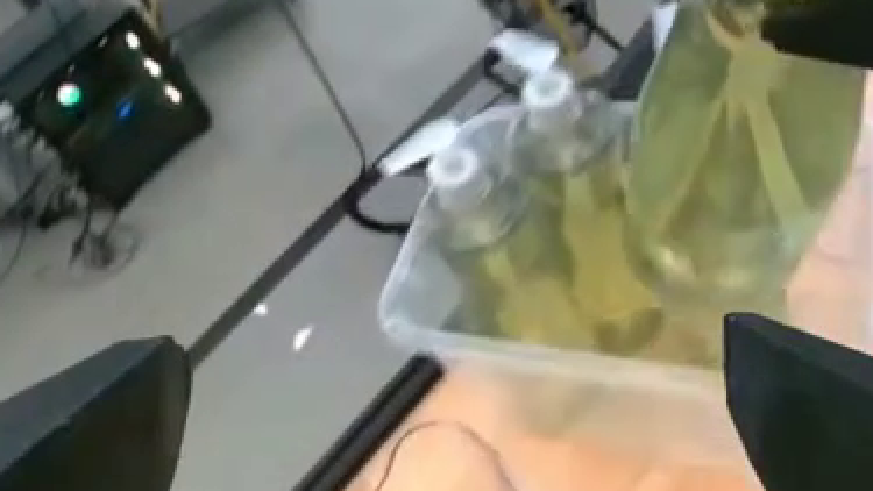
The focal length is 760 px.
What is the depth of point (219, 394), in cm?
182.0
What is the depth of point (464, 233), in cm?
38.3
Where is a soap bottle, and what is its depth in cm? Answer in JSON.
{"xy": [494, 247], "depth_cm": 38.1}
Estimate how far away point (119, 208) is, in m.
2.524
